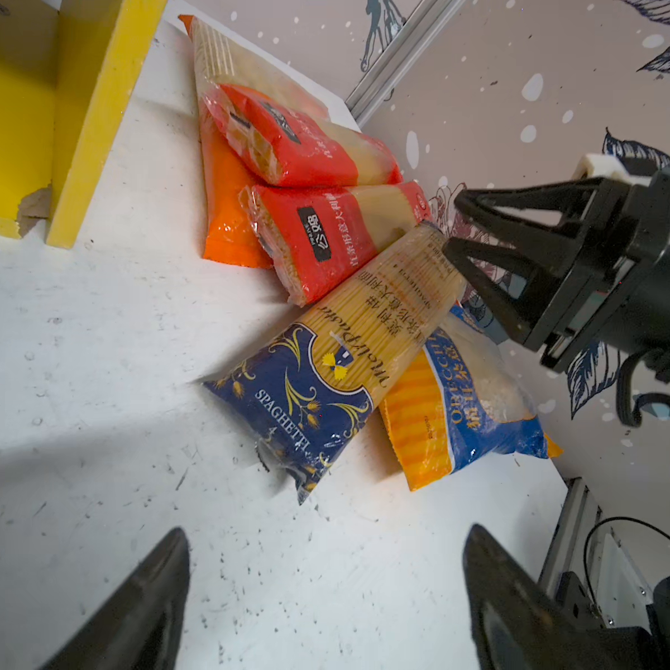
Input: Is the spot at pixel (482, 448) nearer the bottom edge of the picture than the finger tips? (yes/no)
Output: No
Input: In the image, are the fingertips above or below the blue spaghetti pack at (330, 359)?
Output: Below
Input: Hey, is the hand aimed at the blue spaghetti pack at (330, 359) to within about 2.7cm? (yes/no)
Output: No
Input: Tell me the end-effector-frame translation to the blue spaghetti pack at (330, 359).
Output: Right 0.6cm, then down 3.7cm, then forward 14.4cm
